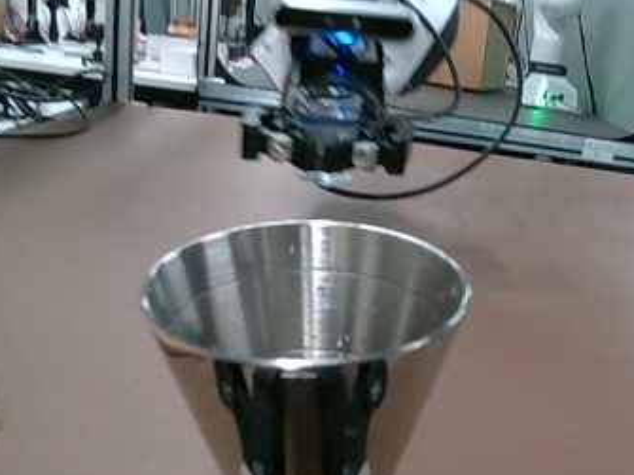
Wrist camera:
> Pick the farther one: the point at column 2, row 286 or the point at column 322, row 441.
The point at column 2, row 286.
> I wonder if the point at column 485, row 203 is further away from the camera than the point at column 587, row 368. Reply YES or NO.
YES.
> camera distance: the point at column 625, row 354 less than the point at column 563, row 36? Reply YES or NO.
YES.
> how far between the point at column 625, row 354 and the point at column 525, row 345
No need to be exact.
Around 0.07 metres.
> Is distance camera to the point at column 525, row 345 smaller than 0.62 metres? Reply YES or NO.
YES.
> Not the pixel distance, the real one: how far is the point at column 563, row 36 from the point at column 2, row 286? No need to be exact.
Around 2.35 metres.
